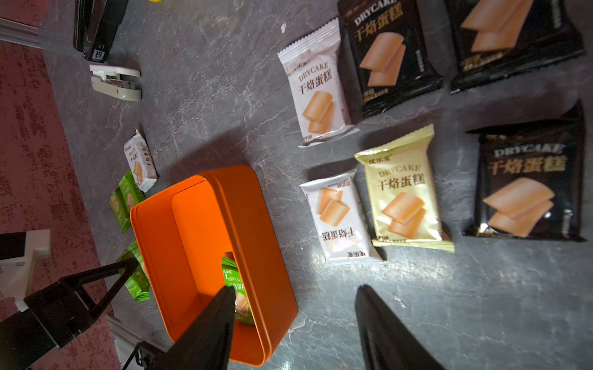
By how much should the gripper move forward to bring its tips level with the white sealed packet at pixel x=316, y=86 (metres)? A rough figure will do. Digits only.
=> 0.12
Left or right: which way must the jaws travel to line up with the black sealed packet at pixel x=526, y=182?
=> right
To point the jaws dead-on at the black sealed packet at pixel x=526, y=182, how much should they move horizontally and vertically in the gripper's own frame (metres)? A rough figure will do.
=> 0.13 right / 0.03 up
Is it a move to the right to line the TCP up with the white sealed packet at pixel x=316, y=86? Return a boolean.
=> True
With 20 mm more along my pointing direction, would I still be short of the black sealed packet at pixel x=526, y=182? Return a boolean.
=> True
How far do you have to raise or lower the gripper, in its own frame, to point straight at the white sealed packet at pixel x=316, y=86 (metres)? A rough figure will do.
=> 0.08 up
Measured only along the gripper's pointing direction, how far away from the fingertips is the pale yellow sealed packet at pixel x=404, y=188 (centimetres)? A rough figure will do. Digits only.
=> 7
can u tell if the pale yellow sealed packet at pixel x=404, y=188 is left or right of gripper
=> right
